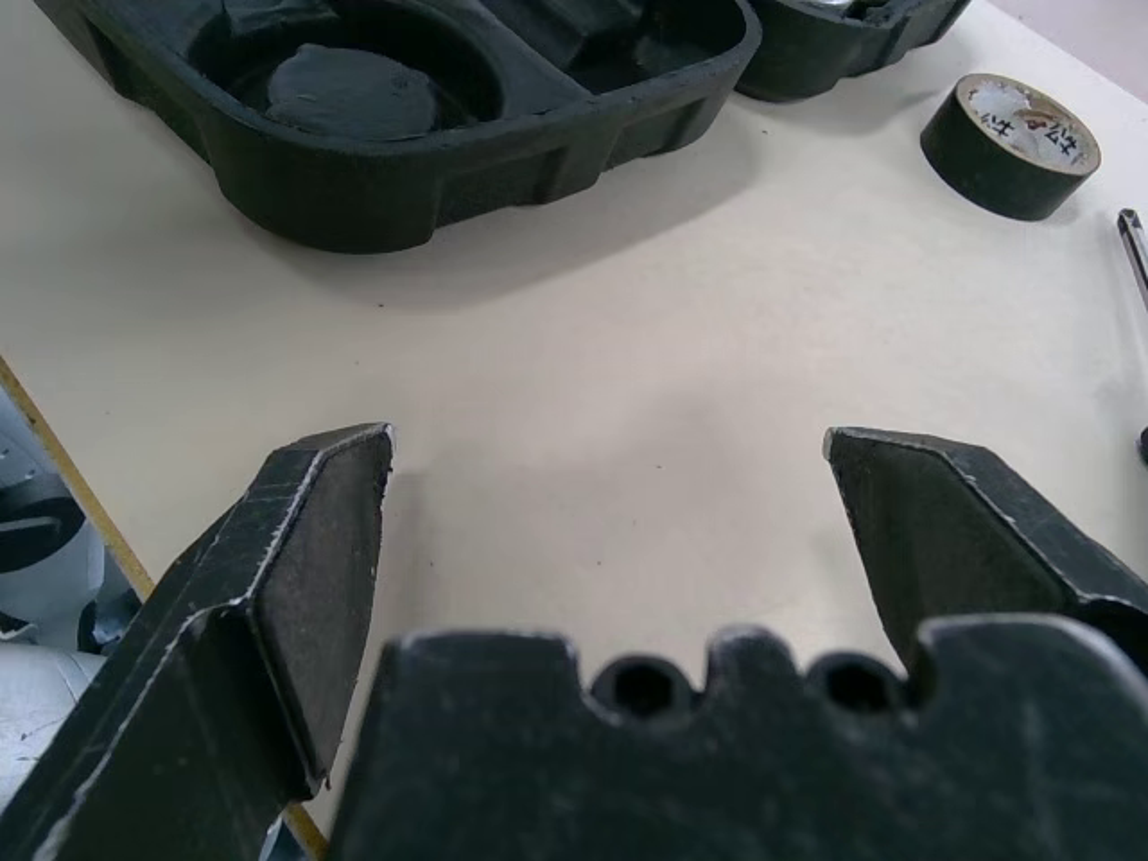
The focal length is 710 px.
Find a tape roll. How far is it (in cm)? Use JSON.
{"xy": [1010, 146], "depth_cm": 21.1}
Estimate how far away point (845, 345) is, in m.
0.166
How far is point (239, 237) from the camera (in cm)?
13.5
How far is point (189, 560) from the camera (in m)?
0.063
